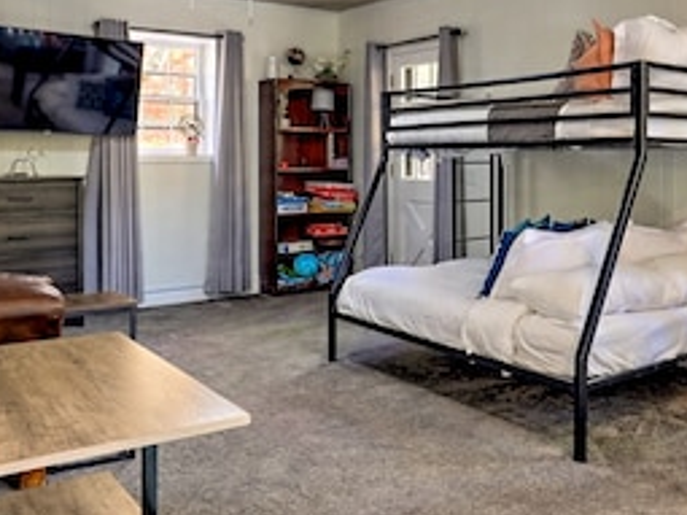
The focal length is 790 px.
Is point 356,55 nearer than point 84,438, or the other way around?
point 84,438

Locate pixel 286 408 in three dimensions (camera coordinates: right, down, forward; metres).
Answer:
(-0.24, 0.68, 3.90)

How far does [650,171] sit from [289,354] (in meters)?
2.42

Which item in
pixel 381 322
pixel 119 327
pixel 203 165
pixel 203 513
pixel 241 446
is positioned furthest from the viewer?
pixel 203 165

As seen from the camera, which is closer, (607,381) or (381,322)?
(607,381)

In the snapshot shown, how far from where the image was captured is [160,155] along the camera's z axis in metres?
6.63

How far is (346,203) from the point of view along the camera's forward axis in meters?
6.98

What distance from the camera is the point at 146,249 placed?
659 cm

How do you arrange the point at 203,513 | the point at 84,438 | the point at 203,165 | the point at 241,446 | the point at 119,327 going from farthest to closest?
1. the point at 203,165
2. the point at 119,327
3. the point at 241,446
4. the point at 203,513
5. the point at 84,438

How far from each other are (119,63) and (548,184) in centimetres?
324

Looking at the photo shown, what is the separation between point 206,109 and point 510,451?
14.7 ft

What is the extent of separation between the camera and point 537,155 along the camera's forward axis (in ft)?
17.6

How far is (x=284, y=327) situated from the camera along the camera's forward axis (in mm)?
5628

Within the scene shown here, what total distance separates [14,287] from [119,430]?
192 cm

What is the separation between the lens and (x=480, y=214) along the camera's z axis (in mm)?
5984

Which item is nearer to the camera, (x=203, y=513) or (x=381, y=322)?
(x=203, y=513)

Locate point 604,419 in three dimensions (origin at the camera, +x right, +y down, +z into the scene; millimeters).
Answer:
(1177, 713, 3516)

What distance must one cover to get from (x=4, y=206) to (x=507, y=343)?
12.3 feet

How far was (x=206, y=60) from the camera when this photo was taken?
6.72m

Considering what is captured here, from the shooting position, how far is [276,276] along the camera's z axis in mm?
6837

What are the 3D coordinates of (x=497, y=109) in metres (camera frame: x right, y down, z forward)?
(0.84, -0.81, 4.19)

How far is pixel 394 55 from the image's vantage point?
6661 mm

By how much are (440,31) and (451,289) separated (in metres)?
2.62
